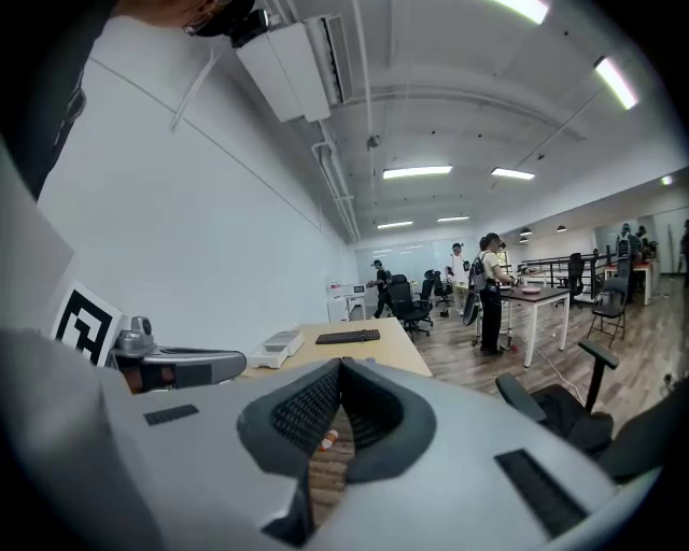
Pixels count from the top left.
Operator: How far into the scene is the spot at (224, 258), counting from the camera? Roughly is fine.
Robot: ~0.8 m
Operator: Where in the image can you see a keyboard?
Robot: (347, 337)
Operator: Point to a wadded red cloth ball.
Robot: not in view
